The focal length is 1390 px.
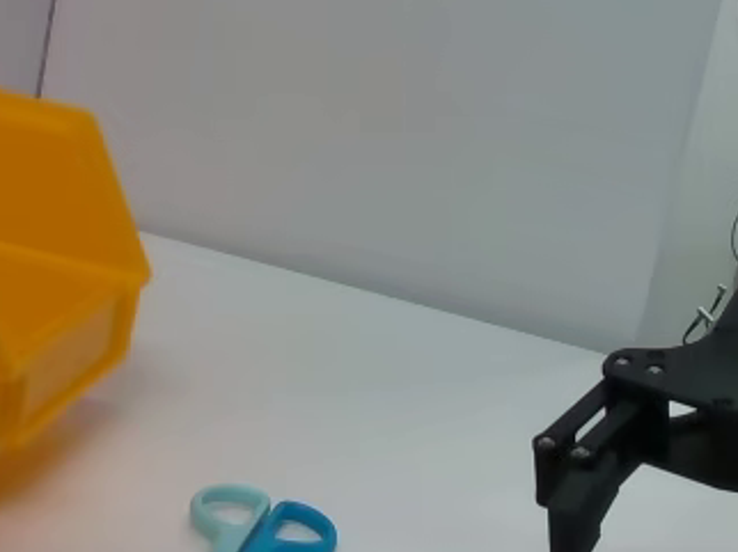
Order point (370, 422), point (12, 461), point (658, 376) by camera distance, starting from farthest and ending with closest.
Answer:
1. point (370, 422)
2. point (12, 461)
3. point (658, 376)

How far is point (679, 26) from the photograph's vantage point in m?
0.812

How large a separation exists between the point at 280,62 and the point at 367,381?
25.3cm

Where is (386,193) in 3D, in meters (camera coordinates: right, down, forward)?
(0.010, -0.051, 0.869)

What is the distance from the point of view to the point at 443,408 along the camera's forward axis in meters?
0.683

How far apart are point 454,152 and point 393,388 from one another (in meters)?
0.208

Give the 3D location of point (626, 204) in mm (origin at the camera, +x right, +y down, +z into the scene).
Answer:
(157, -43, 841)

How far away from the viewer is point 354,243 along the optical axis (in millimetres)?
880

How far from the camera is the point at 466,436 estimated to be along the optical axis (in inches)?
25.62

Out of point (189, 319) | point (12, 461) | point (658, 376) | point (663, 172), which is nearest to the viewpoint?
point (658, 376)

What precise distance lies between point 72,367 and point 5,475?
44 mm

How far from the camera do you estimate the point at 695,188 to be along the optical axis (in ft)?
8.370

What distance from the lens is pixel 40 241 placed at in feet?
1.901

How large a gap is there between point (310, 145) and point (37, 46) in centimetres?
17.9

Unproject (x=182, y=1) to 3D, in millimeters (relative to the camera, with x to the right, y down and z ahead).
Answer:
(-115, -170, 868)

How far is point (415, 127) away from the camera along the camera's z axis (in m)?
0.856

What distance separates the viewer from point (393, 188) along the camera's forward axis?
2.846ft

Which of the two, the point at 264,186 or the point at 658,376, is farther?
the point at 264,186

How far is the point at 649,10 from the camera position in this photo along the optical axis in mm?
813

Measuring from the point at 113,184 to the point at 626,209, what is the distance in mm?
373

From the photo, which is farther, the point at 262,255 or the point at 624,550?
the point at 262,255

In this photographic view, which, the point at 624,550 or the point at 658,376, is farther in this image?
the point at 624,550

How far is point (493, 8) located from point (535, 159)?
9.5 centimetres
